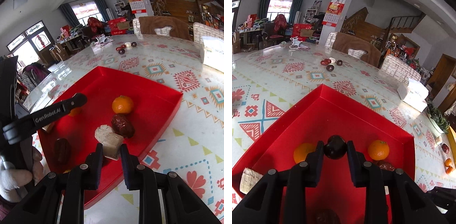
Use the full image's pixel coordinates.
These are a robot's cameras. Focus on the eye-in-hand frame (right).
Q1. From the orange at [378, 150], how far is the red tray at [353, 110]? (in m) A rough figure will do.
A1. 0.10 m

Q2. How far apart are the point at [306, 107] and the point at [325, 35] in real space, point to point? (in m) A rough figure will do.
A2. 2.57 m

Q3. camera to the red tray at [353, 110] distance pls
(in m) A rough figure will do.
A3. 0.22 m

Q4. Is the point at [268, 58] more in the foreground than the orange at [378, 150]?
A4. No

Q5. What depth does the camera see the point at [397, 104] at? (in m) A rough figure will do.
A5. 0.35 m

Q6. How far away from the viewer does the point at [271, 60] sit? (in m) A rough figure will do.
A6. 0.30 m

